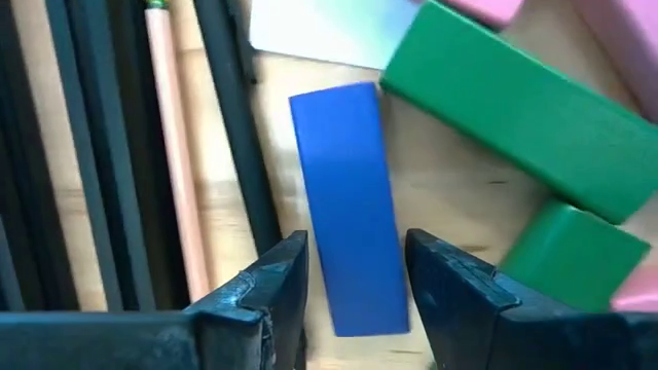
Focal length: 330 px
Operator: Operator check: the pink block at (622, 20) left or right of TCP?
Robot: Right
Operator: How far do the arm's fingertips sit from the green block at (570, 137)? No need to be exact. Write numbers in words.
Robot: Six centimetres
